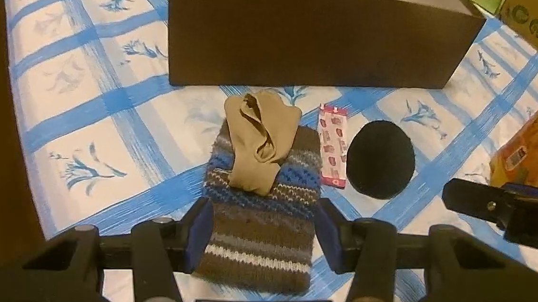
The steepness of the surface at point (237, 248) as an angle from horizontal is 4 degrees.
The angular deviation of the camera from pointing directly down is 36 degrees.
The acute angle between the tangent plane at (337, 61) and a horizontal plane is 90 degrees.
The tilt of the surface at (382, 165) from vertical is 82 degrees.
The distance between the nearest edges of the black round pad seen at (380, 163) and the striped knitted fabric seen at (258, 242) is 0.034 m.
